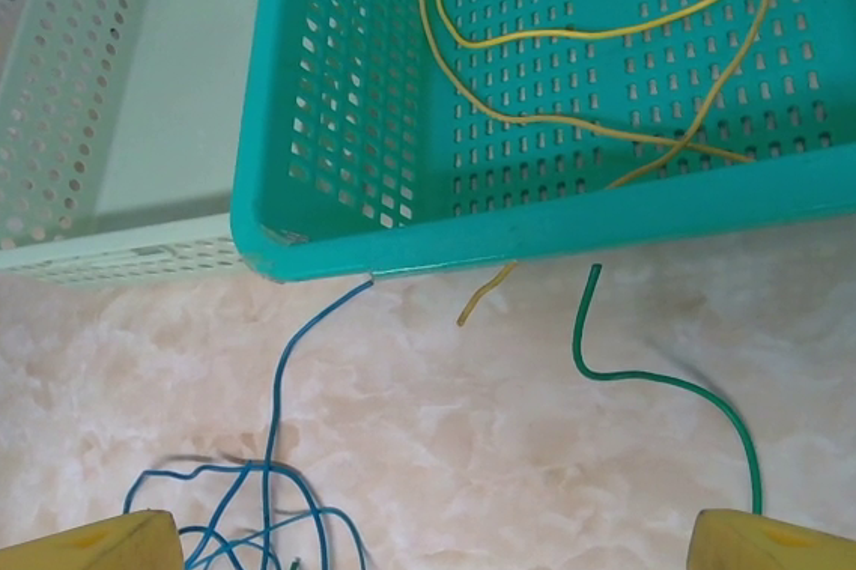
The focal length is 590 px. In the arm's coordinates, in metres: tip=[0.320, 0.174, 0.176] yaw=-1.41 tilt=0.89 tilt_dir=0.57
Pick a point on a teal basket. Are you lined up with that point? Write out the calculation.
Teal basket: at (373, 173)
Where the gripper would land, going straight down: (615, 530)
Error right in the image: about -0.087 m
Error up in the image: about 0.159 m
Image right, in the arm's axes = (cos(yaw), sin(yaw)) = (cos(-1.41), sin(-1.41)) = (0.160, -0.987)
Image up, in the arm's axes = (-sin(yaw), cos(yaw)) = (0.987, 0.160)
Move = error right * image right + error up * image up = -0.087 * (0.160, -0.987) + 0.159 * (0.987, 0.160) = (0.143, 0.111) m
New position = tip + move = (0.320, 0.174) + (0.143, 0.111) = (0.463, 0.285) m
Length of the move = sqrt(0.143^2 + 0.111^2) = 0.181 m
Lined up (within 0.02 m)? 0.181 >= 0.02, so no
